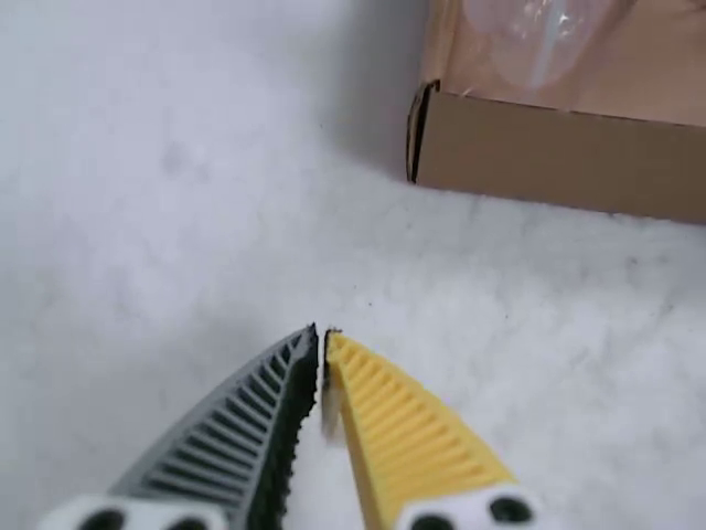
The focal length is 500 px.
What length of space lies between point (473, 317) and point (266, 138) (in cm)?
10.8

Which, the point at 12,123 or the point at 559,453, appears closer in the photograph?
the point at 559,453

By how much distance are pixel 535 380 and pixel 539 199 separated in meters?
0.07

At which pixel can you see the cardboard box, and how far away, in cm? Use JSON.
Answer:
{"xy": [553, 166], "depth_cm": 16.2}

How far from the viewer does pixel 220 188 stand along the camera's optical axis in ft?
0.63

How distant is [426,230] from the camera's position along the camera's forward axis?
0.18 meters

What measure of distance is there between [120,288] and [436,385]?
113mm

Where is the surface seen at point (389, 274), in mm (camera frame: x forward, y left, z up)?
(175, -13, -3)

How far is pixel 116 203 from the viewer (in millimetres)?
191

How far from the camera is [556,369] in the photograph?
15.9 centimetres

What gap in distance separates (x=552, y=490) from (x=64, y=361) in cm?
15.7

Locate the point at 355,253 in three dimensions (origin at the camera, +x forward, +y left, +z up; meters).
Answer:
(0.179, -0.001, 0.005)

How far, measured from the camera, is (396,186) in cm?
19.1

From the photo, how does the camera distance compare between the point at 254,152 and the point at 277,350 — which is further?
the point at 254,152

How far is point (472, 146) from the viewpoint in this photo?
159 mm

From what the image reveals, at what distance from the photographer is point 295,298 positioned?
0.17 m

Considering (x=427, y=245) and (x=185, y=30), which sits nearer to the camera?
(x=427, y=245)

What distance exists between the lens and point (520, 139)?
6.02 inches
